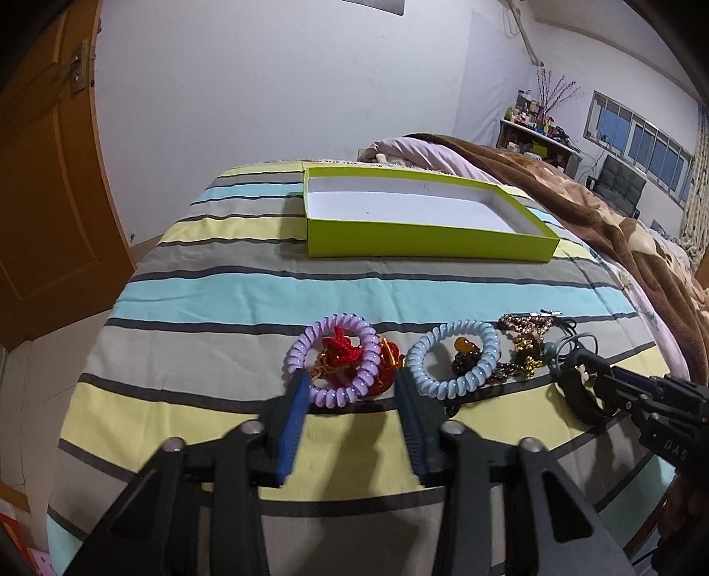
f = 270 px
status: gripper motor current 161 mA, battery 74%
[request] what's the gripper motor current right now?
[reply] 161 mA
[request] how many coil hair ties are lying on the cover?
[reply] two
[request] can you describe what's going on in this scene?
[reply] a black gripper is reaching over a striped cover in a bedroom, with some small accessories and an open box laid out in front of it. there's a brown blanket bunched up on the right and a wooden door on the left. further back you can see a cluttered shelf, a dark chair and a window.
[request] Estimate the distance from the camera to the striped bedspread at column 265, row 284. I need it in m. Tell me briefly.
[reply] 0.191 m.
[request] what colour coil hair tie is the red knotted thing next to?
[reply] the purple one
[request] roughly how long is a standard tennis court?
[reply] about 23.8 metres
